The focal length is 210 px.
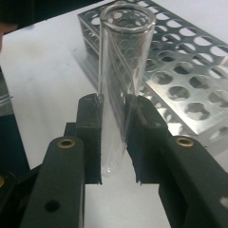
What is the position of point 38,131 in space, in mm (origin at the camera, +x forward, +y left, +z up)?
(258, 97, -23)

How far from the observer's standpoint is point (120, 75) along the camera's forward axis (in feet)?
0.242

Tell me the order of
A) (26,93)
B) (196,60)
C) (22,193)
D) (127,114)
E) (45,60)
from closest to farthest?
(22,193), (127,114), (196,60), (26,93), (45,60)

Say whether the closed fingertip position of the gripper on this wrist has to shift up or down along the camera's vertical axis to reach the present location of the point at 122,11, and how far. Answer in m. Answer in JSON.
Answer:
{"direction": "up", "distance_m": 0.041}

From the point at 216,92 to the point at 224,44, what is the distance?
0.238ft

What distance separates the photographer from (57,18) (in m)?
0.447

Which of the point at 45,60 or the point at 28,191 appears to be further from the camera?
the point at 45,60

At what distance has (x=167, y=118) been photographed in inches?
7.22

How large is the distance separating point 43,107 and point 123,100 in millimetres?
229

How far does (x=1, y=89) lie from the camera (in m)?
1.226

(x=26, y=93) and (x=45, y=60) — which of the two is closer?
(x=26, y=93)

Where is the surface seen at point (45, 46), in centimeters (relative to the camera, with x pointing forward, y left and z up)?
(37.9, 13.0, 12.6)

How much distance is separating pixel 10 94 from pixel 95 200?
0.214 meters

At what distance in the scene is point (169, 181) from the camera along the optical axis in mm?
74

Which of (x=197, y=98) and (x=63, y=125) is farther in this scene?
(x=63, y=125)

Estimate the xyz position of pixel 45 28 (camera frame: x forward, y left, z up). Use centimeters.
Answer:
(42.1, 14.2, 17.8)

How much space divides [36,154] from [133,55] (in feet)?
0.676

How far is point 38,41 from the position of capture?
0.393 metres

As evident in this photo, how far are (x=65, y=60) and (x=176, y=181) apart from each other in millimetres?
322

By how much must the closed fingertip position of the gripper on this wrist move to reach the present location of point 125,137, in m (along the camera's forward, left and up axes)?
(-0.020, -0.005, -0.004)

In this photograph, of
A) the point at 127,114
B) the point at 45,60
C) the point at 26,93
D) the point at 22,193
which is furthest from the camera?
the point at 45,60

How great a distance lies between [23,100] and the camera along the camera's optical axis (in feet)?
0.971

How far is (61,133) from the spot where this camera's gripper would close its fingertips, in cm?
15.6

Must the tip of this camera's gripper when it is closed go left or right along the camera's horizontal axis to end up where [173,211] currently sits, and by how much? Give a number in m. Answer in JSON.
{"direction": "right", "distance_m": 0.020}

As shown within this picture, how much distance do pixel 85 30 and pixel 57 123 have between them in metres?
0.142

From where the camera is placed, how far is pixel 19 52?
374 mm

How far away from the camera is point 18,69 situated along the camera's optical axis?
1.125ft
